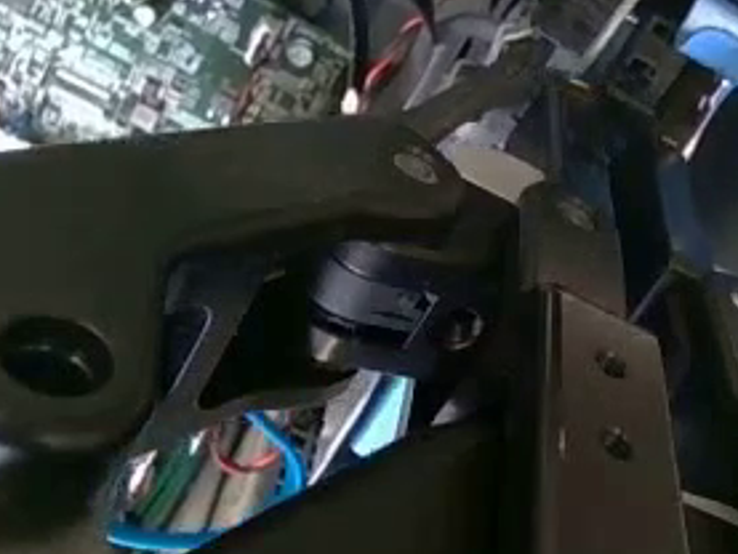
Need depth of point <262, 403> from the camera. Use cm. No need to be exact. Answer in a sentence.
Answer:
From where the picture was taken, point <262, 403> is about 11 cm away.
Need depth of point <678, 187> from the camera. Use cm. No need to be exact. Answer in a sentence.
Answer:
From where the picture was taken, point <678, 187> is about 14 cm away.
Need depth of point <361, 283> from the camera. Use cm. No need to be exact. Answer in a sentence.
Answer:
From where the picture was taken, point <361, 283> is about 11 cm away.
Need depth of point <648, 462> from the camera. Use cm. No need to be exact. Answer in a sentence.
Answer:
From where the picture was taken, point <648, 462> is about 8 cm away.
